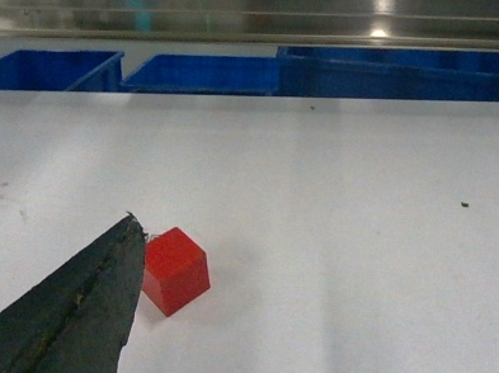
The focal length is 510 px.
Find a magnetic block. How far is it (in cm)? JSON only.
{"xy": [175, 269], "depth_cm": 31.9}
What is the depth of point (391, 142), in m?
0.52
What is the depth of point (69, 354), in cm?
7.3
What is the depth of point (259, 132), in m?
0.53
